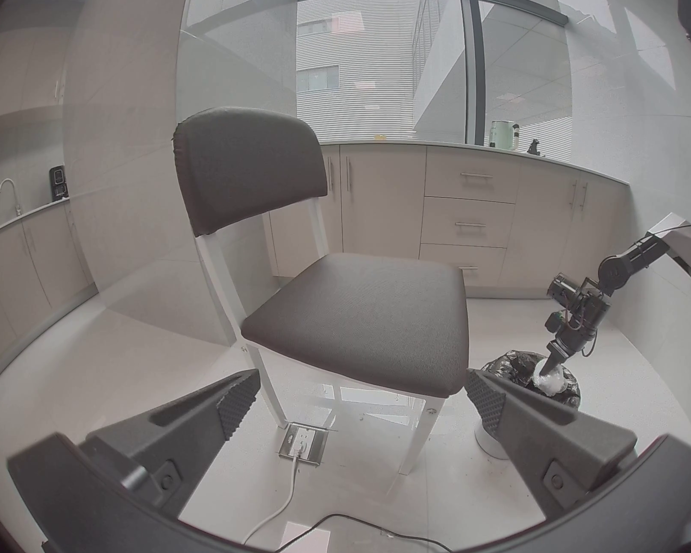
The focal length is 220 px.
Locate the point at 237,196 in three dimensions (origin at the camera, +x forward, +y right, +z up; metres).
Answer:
(0.309, -0.167, 0.121)

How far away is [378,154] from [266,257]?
2.508ft

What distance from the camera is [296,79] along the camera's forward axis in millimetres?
1124

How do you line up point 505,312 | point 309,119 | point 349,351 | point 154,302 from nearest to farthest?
point 349,351, point 154,302, point 505,312, point 309,119

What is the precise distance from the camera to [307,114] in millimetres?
1262

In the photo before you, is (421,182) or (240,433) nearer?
(240,433)

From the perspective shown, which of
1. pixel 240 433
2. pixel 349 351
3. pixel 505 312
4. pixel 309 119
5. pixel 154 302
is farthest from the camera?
pixel 309 119

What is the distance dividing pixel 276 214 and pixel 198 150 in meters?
0.857

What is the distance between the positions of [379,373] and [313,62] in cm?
176.3

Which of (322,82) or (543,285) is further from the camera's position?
(322,82)

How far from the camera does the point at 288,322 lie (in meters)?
0.354

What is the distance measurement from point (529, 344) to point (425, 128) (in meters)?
1.352

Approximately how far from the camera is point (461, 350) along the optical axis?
0.282 m

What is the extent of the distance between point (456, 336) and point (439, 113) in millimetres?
1432

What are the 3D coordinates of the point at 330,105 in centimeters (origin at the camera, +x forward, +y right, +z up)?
(123.0, -11.0, 113.8)

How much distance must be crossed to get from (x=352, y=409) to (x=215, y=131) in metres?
0.770

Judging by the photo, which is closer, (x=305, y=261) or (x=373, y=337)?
(x=373, y=337)

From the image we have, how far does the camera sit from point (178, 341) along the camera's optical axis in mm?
887

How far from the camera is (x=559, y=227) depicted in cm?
80.9

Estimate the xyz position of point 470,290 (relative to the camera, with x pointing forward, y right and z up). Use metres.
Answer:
(1.129, 0.698, -0.084)

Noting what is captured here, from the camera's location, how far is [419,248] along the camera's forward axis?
3.348ft

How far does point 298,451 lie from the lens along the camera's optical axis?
0.516 metres

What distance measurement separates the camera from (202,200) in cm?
25.8
